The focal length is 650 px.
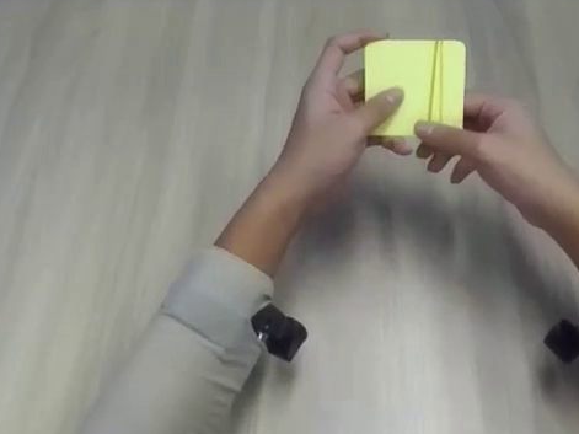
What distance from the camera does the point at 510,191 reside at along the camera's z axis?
0.481 meters

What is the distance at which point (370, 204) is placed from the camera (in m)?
0.663

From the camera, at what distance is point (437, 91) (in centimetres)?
52.6

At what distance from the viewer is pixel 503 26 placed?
2.453 feet

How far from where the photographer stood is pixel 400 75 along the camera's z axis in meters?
0.531

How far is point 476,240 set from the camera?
63.4 cm

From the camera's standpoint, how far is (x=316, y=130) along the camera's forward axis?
1.649 feet

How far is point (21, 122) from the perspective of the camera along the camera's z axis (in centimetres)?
76.0

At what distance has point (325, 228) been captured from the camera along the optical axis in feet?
2.149
